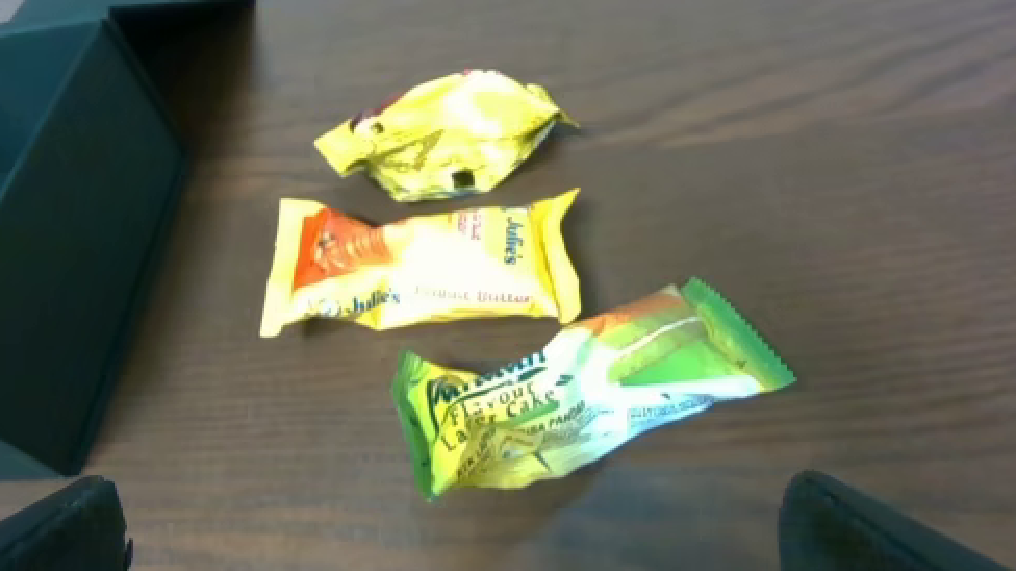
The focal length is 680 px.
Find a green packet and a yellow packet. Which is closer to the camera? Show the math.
Green packet: at (640, 365), depth ≈ 20.9 cm
Yellow packet: at (463, 263), depth ≈ 25.3 cm
Compare the depths: 20.9 < 25.3
Answer: green packet
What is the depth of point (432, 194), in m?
0.302
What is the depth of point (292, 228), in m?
0.272
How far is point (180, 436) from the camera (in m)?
0.248
